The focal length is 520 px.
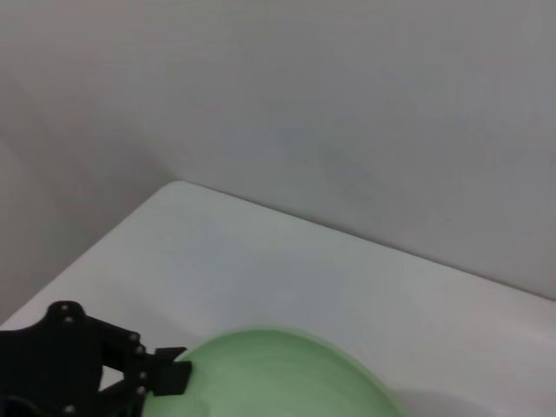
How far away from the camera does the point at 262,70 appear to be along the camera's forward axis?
1.474 feet

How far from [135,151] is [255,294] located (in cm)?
30.5

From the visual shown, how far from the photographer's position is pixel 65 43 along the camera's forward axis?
0.599 meters

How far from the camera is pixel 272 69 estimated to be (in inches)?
17.38

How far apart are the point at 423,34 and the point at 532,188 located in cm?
14.3

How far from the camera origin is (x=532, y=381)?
41.1 cm

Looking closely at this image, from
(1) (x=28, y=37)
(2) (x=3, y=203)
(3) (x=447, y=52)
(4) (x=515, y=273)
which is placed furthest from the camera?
(2) (x=3, y=203)

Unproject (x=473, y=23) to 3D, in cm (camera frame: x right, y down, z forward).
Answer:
(11.1, -10.9, 31.0)

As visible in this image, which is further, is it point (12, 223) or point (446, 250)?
point (12, 223)

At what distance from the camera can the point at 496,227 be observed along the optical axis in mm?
442

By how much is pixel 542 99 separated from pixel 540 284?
0.661 ft

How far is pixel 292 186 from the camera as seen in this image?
576 mm

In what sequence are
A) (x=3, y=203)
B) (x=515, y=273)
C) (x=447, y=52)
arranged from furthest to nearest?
1. (x=3, y=203)
2. (x=515, y=273)
3. (x=447, y=52)

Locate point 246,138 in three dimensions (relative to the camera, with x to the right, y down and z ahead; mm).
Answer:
(-40, -75, 553)

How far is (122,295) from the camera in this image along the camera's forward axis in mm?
613

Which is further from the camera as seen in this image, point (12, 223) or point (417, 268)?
point (12, 223)

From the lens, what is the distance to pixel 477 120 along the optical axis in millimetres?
368

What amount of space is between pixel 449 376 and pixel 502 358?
46 millimetres

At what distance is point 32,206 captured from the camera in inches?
43.53

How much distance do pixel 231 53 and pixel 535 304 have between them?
34.0cm

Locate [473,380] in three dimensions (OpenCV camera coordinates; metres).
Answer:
(0.152, 0.137, 0.427)

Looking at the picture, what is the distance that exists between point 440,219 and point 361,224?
10.1 cm

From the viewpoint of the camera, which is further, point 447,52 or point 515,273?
point 515,273
